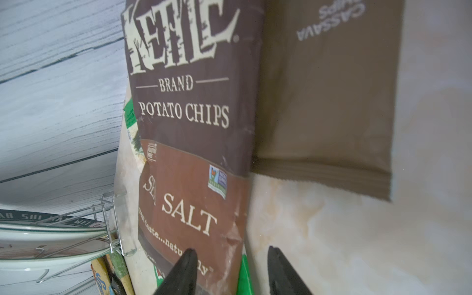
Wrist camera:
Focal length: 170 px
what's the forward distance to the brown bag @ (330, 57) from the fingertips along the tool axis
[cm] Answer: Measured along the approach axis, the fingertips are short of the brown bag @ (330, 57) by 3.1 centimetres.
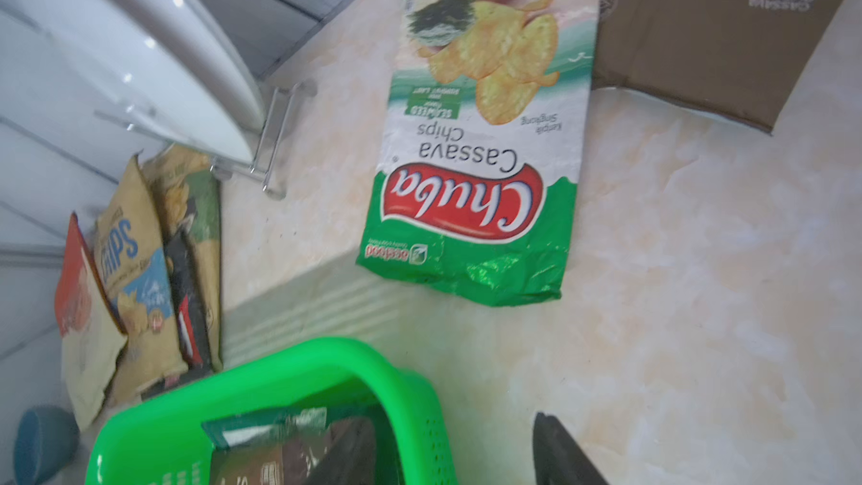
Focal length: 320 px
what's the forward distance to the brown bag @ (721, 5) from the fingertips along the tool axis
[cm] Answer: Measured along the approach axis, the fingertips are short of the brown bag @ (721, 5) by 16.2 centimetres.
